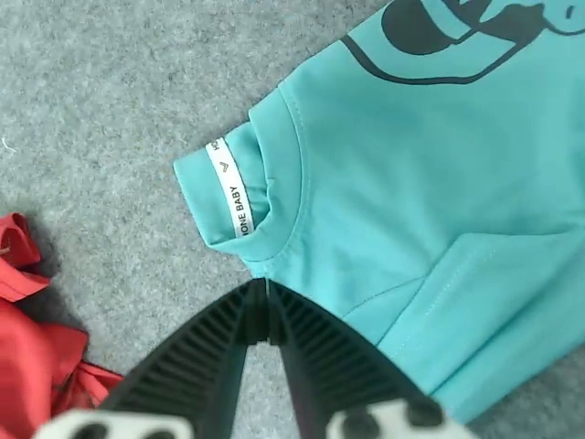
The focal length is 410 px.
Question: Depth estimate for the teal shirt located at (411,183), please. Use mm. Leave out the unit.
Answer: 207

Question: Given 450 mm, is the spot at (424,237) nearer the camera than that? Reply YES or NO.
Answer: YES

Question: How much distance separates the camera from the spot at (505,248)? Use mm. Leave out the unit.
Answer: 196

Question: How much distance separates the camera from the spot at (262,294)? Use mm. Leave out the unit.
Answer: 126

